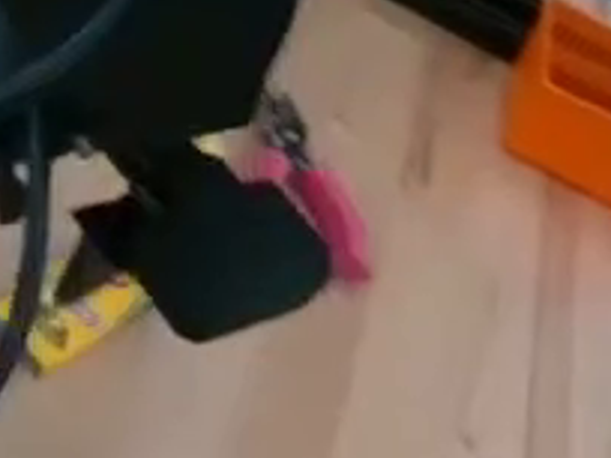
Tell which is farther away: the point at (474, 1) or the point at (390, 181). -> the point at (474, 1)
The point at (321, 282) is less than 28 in from camera, true? -> yep
At what distance from the camera does the point at (324, 163) appear? -> about 23.1 in
Less than 50 in from the camera: is that where the point at (360, 297) is? -> yep
Looking at this photo, what's the depth of the point at (357, 187)? -> about 23.1 in
What's the depth to the point at (342, 303)? -> about 20.3 in
How far is the point at (390, 181) to the point at (474, 1)? -> about 8.5 in
